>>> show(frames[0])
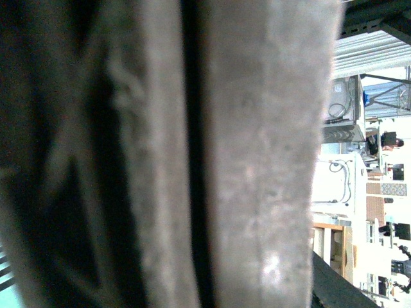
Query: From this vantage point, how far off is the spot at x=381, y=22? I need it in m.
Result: ~0.585 m
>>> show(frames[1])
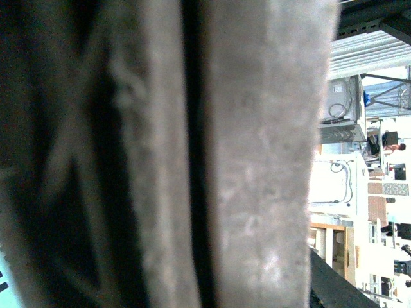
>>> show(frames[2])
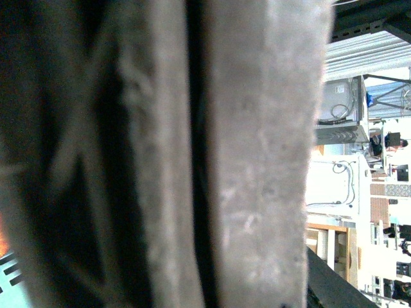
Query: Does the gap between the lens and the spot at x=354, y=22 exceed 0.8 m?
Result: no
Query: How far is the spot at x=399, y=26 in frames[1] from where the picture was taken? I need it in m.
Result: ~0.559 m
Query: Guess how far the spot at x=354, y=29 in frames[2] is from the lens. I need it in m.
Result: ~0.617 m
